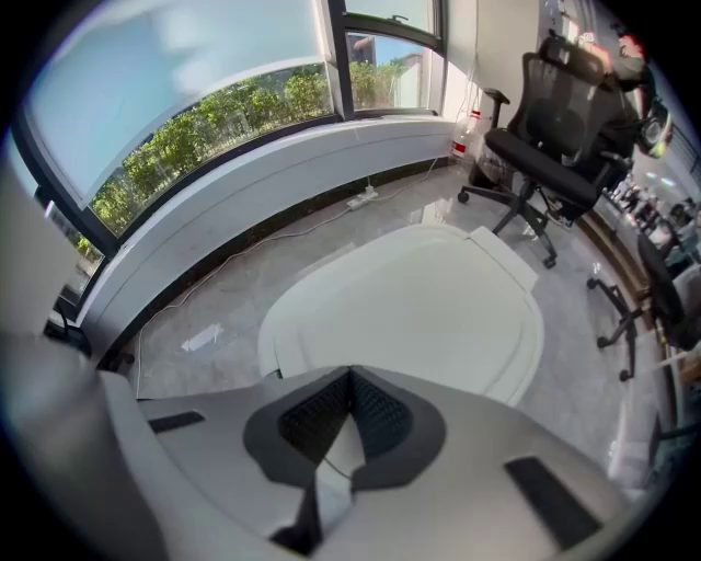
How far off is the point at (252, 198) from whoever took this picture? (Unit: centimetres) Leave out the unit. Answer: 63.0
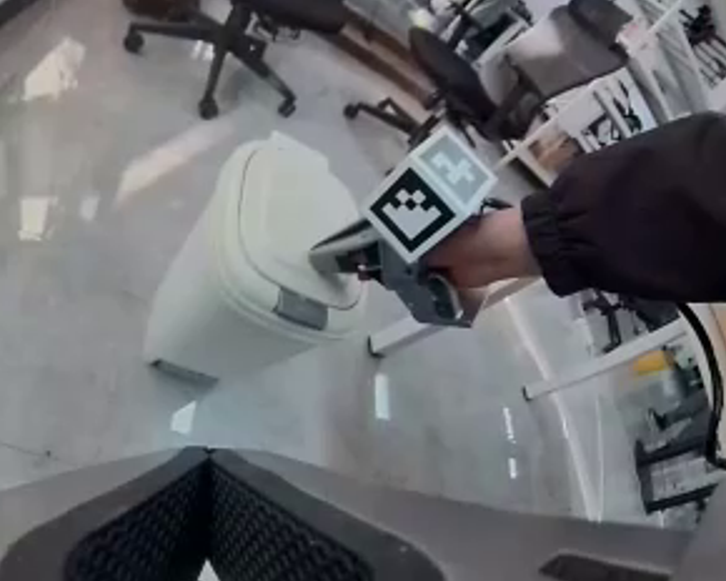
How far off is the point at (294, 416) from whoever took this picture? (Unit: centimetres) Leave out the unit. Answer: 79.8
